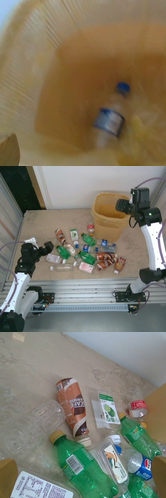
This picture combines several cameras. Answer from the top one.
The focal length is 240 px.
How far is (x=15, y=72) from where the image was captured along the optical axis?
320 mm

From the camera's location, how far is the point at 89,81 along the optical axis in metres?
0.497

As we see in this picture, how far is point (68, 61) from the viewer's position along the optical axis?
0.428 m

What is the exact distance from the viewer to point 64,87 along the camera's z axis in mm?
434

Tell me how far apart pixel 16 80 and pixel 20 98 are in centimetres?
2.5

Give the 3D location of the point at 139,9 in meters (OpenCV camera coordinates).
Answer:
(0.083, -0.108, 0.335)

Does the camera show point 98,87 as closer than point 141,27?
No

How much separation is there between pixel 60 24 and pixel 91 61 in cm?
11.5

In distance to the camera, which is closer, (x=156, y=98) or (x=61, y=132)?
(x=61, y=132)

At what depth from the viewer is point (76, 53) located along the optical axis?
16.95 inches

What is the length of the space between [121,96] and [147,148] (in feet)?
0.378

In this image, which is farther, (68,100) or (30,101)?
(68,100)

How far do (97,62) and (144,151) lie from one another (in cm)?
19.1

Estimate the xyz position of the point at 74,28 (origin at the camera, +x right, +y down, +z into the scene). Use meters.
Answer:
(-0.014, -0.090, 0.390)

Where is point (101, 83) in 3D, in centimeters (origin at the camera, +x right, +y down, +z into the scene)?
(4.1, 0.1, 51.4)

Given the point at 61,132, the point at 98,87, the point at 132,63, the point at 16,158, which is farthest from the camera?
the point at 98,87

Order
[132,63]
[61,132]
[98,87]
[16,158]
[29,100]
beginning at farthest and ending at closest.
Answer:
[98,87] → [132,63] → [61,132] → [29,100] → [16,158]

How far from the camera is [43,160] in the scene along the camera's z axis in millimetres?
223

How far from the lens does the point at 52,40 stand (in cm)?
37.6

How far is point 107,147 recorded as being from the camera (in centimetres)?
46.3

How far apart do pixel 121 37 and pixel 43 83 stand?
0.496ft

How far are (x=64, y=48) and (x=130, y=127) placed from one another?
8.10 inches

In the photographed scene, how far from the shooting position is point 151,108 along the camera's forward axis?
0.475m
